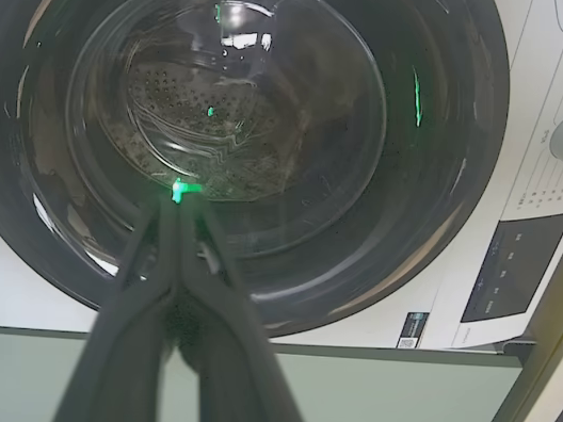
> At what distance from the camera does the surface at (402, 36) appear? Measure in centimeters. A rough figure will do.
Roughly 41 centimeters.
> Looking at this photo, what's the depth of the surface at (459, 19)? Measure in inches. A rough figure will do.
Roughly 15 inches.
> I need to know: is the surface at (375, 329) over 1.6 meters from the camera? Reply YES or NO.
NO.
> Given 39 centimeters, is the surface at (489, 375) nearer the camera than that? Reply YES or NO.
NO.
